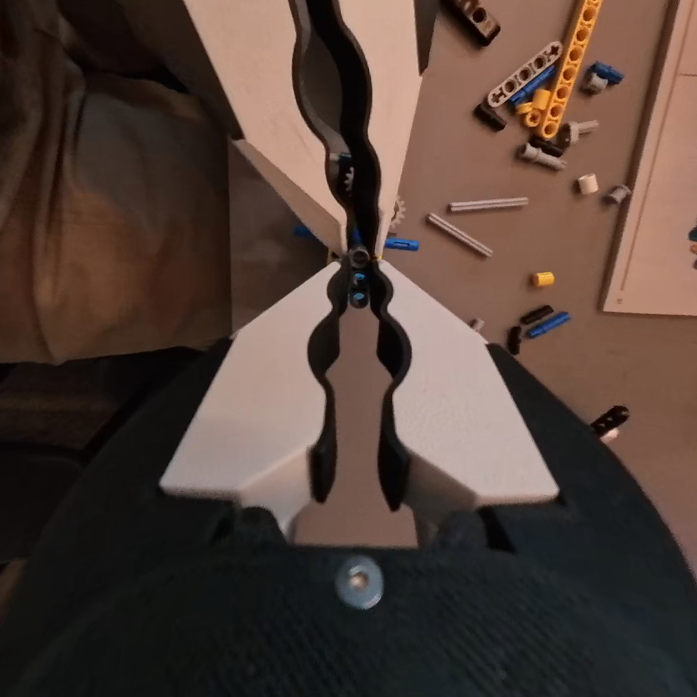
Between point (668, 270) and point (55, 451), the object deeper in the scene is point (55, 451).
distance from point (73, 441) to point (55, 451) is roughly 973 mm
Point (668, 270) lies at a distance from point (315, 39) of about 216 mm.
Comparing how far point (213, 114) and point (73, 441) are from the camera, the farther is point (73, 441).
